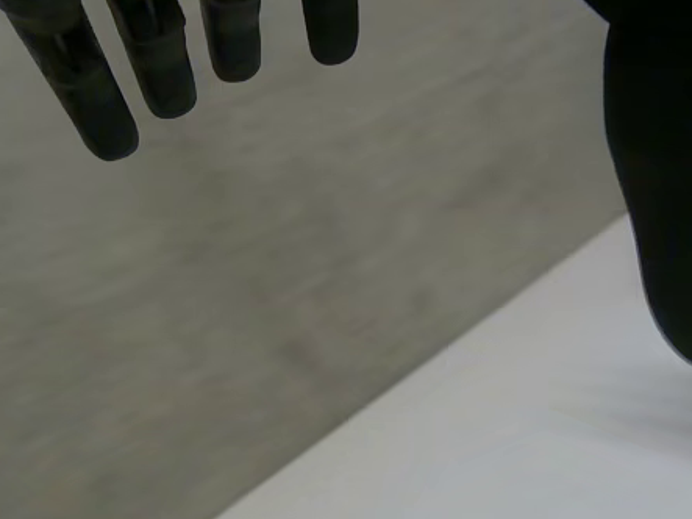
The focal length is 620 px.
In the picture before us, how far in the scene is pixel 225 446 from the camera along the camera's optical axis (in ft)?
2.149

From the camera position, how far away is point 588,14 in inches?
37.99

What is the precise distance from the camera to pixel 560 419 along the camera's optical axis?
1.673 ft

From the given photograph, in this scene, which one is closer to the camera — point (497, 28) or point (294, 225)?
point (294, 225)

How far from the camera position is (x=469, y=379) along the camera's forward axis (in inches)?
26.34

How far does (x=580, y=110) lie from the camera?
946 mm

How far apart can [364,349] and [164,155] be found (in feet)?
1.046

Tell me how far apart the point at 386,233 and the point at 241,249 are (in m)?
0.190

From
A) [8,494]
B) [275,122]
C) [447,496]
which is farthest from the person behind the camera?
[275,122]

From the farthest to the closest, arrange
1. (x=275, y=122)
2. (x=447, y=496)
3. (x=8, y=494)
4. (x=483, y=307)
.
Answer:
1. (x=483, y=307)
2. (x=275, y=122)
3. (x=8, y=494)
4. (x=447, y=496)

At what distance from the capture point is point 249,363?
673 millimetres

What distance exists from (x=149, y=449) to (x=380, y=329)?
0.982 ft

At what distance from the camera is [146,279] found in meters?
0.627

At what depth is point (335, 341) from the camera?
28.51 inches

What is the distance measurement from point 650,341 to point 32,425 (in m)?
0.585

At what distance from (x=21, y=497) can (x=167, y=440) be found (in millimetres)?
141

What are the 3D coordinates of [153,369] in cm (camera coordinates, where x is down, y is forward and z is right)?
(11.3, 62.5, -19.7)

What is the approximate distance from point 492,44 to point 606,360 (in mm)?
498

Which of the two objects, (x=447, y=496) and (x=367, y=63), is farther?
(x=367, y=63)

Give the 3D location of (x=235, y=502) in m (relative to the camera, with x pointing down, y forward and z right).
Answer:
(0.264, 0.653, -0.120)

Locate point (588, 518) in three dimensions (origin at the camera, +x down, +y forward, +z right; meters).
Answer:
(0.169, 0.389, 0.158)

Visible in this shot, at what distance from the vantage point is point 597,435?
468 millimetres

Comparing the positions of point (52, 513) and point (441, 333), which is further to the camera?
point (441, 333)
